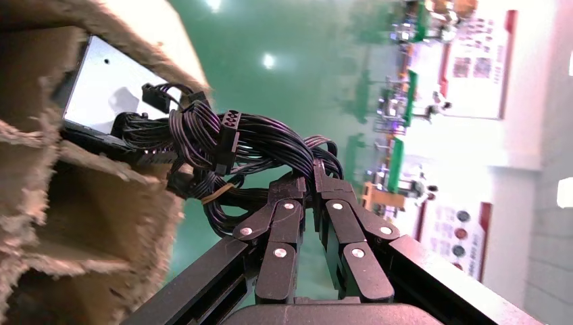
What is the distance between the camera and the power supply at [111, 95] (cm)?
I'd estimate 22.4 centimeters.
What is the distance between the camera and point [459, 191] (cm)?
I'd estimate 628.8 centimeters.
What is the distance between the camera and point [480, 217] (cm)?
I'd estimate 619.0 centimeters.
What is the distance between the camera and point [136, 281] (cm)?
I'd estimate 26.8 centimeters.
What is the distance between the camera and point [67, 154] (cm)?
I'd estimate 19.9 centimeters.
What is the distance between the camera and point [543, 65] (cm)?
I'd estimate 590.5 centimeters.
